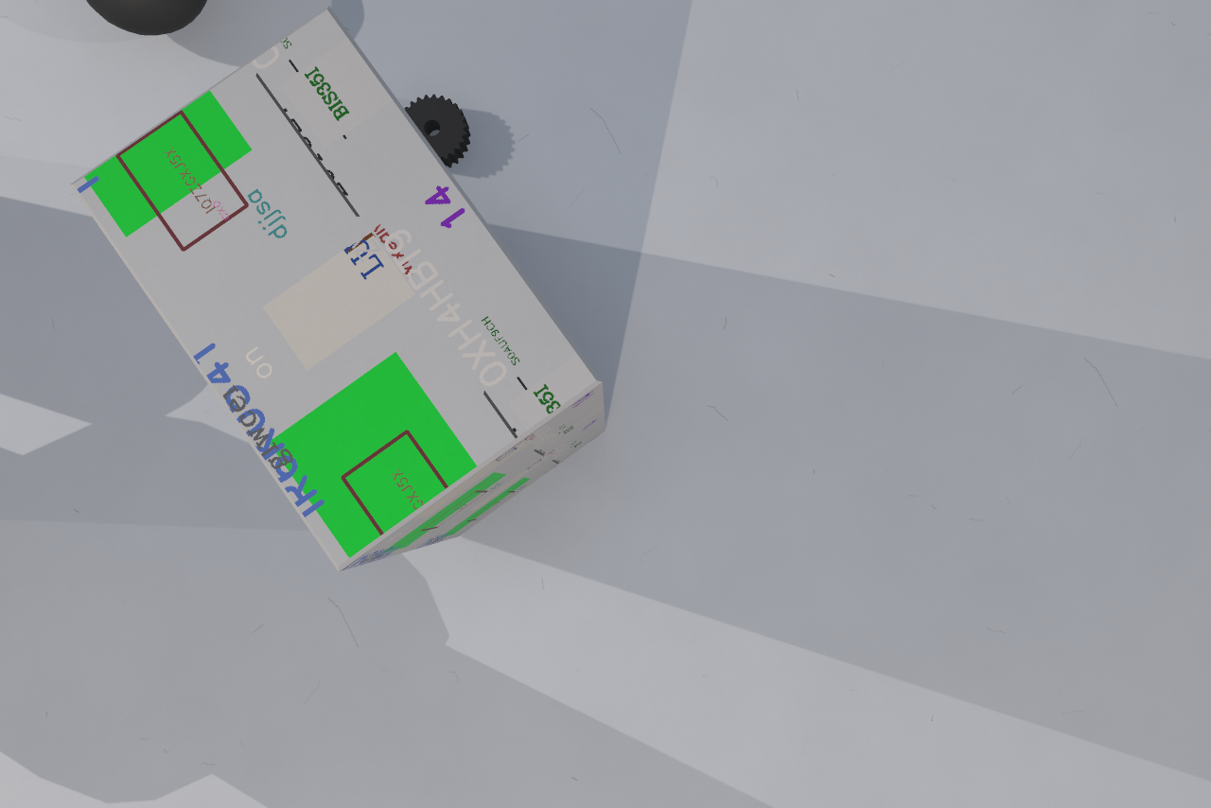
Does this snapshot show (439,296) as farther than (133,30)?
No

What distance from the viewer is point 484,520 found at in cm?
35.5

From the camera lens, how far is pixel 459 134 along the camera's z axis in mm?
356

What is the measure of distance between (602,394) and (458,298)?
0.04 meters

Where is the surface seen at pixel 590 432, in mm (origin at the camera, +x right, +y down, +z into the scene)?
(-4, 9, 316)

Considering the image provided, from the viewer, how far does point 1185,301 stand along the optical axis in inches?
14.20

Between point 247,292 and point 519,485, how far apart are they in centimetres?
13.7

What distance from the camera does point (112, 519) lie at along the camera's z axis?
35.6 cm

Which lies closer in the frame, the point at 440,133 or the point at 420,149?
the point at 420,149

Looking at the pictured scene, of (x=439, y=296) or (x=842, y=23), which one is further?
(x=842, y=23)

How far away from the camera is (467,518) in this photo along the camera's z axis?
0.996 feet

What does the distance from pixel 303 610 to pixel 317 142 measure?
0.646 feet

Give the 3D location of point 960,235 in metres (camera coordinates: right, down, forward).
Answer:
(0.122, -0.058, 0.363)

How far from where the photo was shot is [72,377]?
360 mm

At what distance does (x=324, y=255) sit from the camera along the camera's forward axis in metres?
0.20

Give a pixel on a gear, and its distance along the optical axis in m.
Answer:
(444, 122), 0.356 m

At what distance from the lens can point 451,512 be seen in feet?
0.80

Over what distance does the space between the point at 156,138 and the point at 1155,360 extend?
1.039ft
